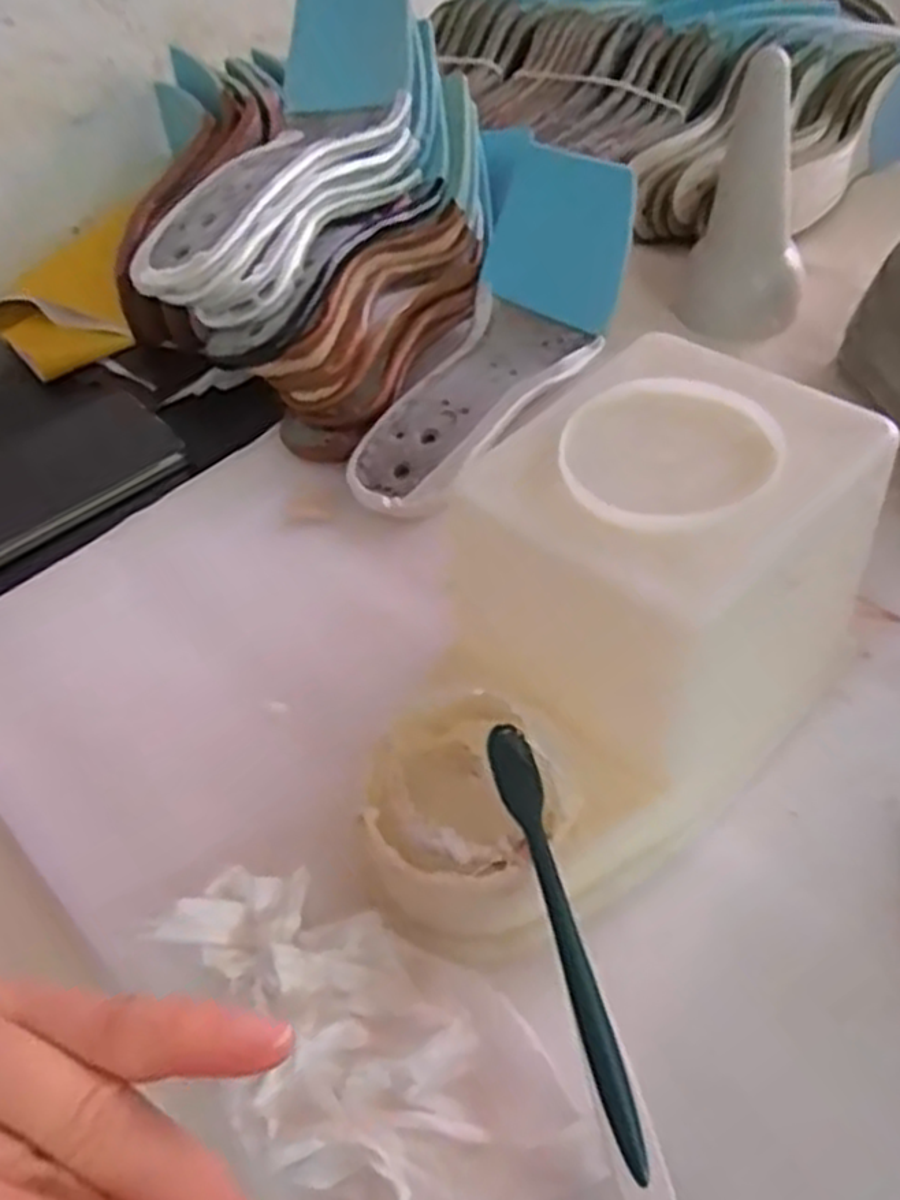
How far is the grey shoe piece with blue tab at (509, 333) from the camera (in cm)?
50.1
